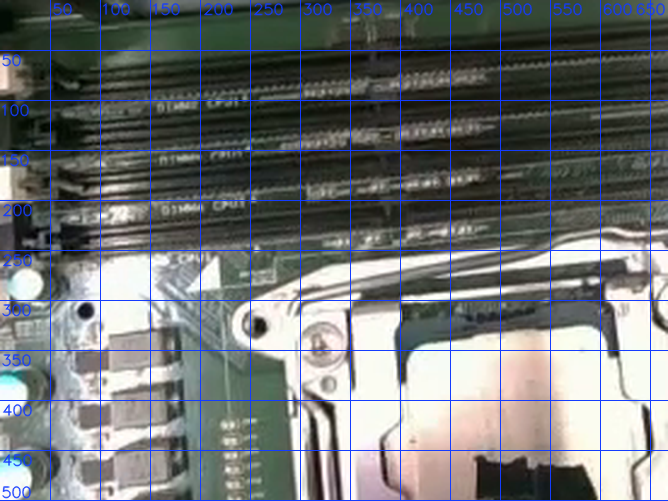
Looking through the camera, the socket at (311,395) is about 0.189 m away.
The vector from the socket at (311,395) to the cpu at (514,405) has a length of 0.039 m.
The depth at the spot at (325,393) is 0.190 m.
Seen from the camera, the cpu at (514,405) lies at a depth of 0.184 m.
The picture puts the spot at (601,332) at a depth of 0.184 m.
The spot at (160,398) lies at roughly 0.188 m from the camera.
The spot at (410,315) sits 0.189 m from the camera.
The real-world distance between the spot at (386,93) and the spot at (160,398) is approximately 0.072 m.
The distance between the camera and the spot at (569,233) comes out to 0.188 m.
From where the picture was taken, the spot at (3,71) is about 0.180 m away.
